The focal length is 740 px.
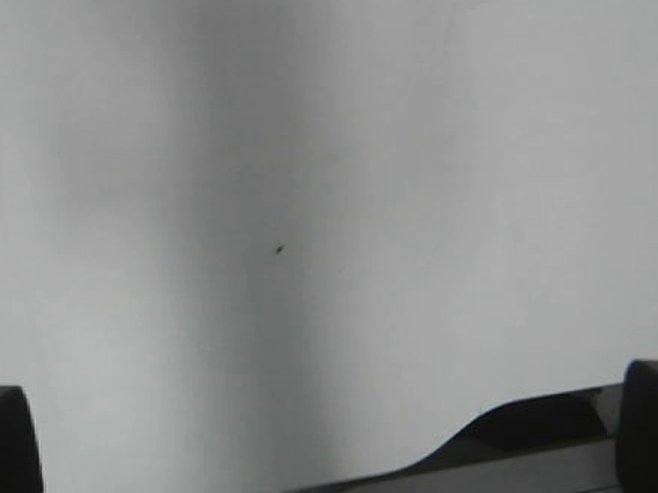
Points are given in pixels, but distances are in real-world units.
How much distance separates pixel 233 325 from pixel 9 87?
12.2 cm

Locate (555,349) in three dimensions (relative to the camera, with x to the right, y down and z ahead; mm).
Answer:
(103, 47, 337)

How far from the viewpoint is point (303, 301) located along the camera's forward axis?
0.307 metres

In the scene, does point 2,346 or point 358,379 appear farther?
point 358,379

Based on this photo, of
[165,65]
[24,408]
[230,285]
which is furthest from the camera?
[230,285]

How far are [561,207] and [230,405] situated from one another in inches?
6.51

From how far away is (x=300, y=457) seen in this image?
1.063 feet

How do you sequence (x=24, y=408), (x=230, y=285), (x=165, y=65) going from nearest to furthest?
(x=24, y=408) < (x=165, y=65) < (x=230, y=285)

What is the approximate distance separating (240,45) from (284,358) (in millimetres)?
128

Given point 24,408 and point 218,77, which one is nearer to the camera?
point 24,408

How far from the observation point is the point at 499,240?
319 millimetres

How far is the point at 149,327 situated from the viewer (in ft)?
0.975

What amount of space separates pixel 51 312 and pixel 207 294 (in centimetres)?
5.9

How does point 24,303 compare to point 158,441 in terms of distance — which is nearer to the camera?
point 24,303

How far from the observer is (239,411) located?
31.3cm

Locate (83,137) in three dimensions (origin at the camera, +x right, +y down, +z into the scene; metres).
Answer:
(-0.091, -0.040, 0.275)

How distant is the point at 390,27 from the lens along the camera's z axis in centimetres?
28.8

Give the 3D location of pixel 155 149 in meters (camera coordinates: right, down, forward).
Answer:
(-0.066, -0.037, 0.281)

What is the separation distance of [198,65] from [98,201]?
64 mm

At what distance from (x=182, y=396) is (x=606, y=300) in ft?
0.631

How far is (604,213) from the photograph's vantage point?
0.326m

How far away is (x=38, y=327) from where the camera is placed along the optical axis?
0.288 metres

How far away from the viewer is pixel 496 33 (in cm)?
29.7
